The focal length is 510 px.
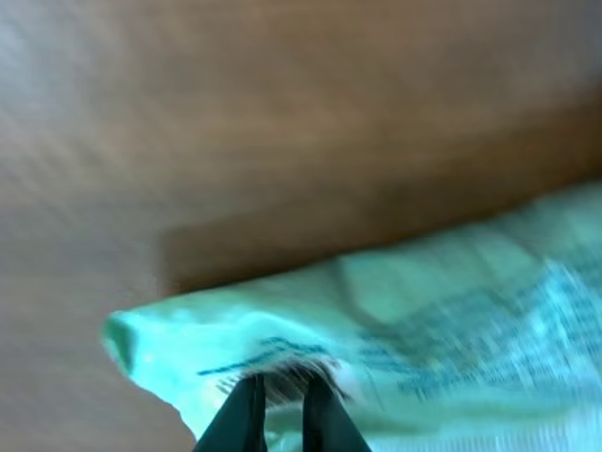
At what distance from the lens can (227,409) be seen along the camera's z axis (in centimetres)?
7.8

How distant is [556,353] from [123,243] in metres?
0.09

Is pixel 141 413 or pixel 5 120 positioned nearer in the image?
pixel 5 120

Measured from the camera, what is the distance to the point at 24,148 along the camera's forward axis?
3.66 inches

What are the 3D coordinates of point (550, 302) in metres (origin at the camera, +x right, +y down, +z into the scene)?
(0.045, 0.014, 0.093)

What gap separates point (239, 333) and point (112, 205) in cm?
3.5

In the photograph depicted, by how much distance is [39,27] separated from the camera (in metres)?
0.08

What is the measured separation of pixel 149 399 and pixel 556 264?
9.2cm

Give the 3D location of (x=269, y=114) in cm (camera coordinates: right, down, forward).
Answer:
(-0.6, -2.0, 9.0)

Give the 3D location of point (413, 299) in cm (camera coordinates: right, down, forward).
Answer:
(2.1, 1.4, 9.5)

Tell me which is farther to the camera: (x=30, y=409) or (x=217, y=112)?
(x=30, y=409)

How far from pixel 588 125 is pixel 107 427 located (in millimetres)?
123

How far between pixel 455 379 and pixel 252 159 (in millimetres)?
58

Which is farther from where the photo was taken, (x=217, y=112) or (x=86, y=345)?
(x=86, y=345)

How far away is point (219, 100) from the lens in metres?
0.09

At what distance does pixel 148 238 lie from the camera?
10.1 cm

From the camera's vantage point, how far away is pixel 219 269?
0.10m

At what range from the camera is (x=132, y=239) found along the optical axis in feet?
0.33

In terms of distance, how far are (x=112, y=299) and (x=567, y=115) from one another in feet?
0.31

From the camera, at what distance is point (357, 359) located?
96mm

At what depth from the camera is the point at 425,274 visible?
3.77 inches
